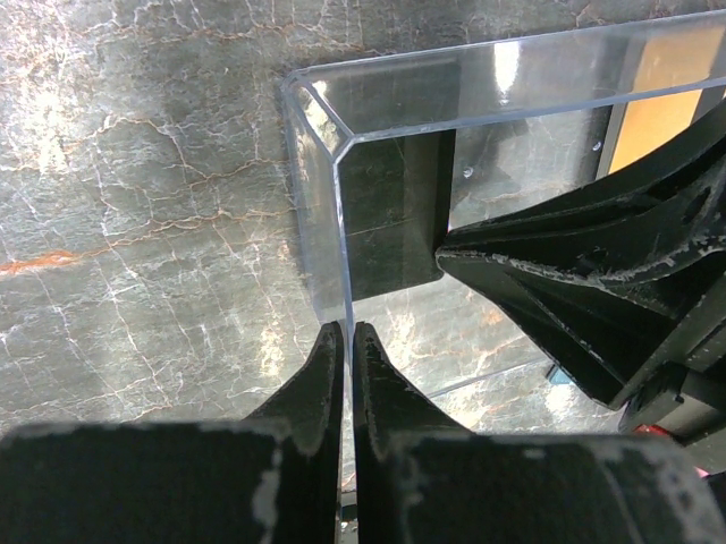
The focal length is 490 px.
more distant of the surface at <43, 184> / the surface at <273, 385>: The surface at <273, 385>.
viewer distance to the surface at <176, 305>: 7.3 in.
the surface at <376, 338> camera range: 5.1 in.
farther from viewpoint the surface at <440, 407> vs the surface at <425, 200>: The surface at <440, 407>.
sensor-to-surface at <23, 205> distance: 5.8 in.
the surface at <425, 200>–the surface at <376, 338> distance: 2.5 in.
